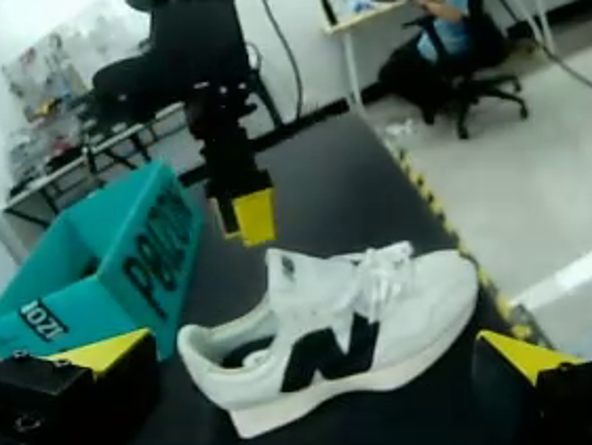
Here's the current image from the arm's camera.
viewer distance to the shoe near (329, 338):
0.38 metres.
more distant: the point at (376, 81) or the point at (470, 171):
The point at (376, 81).
estimated depth of the point at (504, 140):
2.08 metres.
the point at (384, 155) or the point at (561, 336) farther away:
The point at (561, 336).
